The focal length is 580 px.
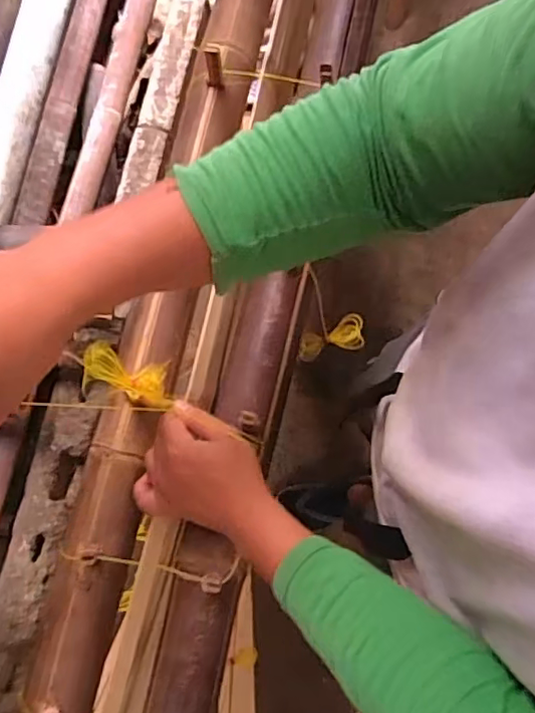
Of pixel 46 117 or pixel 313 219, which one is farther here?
pixel 46 117

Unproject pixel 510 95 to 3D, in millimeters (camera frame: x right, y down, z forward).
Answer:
(120, -128, 288)

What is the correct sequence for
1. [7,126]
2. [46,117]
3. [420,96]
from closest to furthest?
[420,96], [46,117], [7,126]

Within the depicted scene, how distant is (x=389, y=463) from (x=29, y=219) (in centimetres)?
102.8

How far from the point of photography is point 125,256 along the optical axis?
33.1 centimetres

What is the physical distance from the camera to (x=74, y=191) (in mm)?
1268

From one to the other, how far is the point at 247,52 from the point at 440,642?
63.6 centimetres

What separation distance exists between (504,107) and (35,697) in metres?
0.582

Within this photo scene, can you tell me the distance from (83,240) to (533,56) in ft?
0.815

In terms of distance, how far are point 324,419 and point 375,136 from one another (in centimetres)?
110.7

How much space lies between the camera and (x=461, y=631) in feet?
1.345

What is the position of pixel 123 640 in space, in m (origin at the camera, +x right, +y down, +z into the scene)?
(-0.138, 0.272, 0.548)

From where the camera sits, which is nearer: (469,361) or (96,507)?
(469,361)

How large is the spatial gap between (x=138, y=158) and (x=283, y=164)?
99.9cm

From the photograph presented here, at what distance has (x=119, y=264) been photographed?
12.98 inches

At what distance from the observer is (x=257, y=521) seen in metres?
0.496

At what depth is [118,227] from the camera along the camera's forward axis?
333 millimetres

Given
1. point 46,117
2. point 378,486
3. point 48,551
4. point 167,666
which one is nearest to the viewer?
point 167,666

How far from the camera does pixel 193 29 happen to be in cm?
132.9

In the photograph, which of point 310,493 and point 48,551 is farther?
point 310,493

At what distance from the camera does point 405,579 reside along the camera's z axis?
585 millimetres

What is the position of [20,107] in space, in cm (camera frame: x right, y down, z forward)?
(-60.3, -60.4, 141.7)

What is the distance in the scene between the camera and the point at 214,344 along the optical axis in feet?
1.953
